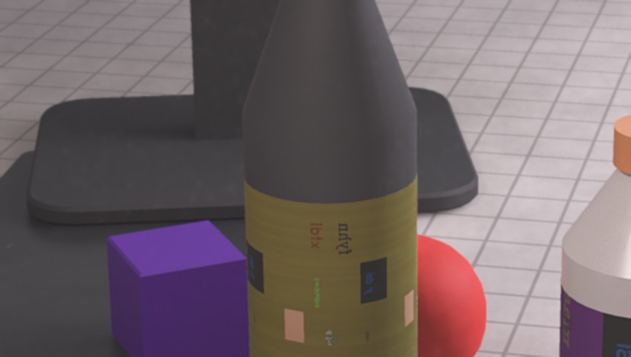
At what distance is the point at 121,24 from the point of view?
134.2cm

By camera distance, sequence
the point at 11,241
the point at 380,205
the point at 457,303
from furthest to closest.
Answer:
the point at 11,241, the point at 457,303, the point at 380,205

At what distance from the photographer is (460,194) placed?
102.2cm

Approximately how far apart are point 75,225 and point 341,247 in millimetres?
318

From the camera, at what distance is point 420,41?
4.251 ft

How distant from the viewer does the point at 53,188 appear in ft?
3.389

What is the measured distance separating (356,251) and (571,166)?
383 millimetres

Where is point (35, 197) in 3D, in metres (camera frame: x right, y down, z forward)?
(-0.134, 0.009, 1.022)

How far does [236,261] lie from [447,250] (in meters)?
0.087

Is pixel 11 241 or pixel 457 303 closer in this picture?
pixel 457 303

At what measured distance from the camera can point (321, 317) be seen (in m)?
0.728

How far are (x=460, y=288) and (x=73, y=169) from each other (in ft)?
0.999

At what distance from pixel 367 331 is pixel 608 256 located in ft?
0.288

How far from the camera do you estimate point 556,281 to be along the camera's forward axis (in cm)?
94.4

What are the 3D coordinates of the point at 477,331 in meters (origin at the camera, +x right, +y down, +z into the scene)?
(0.062, 0.059, 0.821)

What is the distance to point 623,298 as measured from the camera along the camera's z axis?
70.2 centimetres

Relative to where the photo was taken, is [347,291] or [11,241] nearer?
[347,291]

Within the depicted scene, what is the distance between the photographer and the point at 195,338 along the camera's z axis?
85.8 cm

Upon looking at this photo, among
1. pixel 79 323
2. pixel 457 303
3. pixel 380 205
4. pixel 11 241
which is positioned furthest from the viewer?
pixel 11 241

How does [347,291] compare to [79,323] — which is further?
[79,323]

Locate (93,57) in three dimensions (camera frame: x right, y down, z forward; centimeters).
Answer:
(-13.3, -7.2, 127.7)

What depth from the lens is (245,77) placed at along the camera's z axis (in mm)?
1085

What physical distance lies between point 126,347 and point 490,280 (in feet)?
0.568
